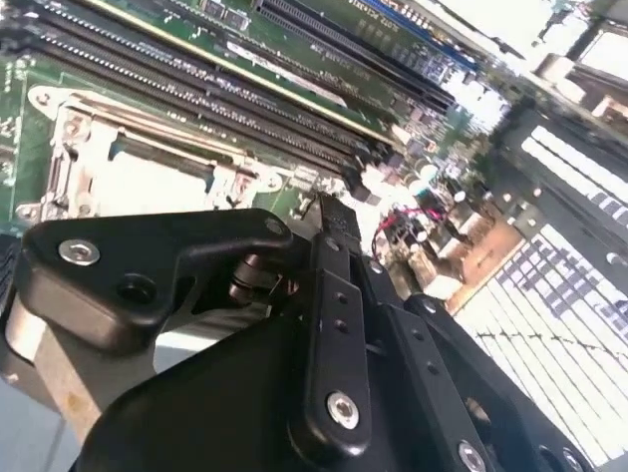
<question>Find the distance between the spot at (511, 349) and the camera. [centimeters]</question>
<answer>18.2 cm</answer>
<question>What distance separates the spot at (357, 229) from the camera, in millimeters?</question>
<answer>141 mm</answer>
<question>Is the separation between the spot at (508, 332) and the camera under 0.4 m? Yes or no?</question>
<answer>Yes</answer>
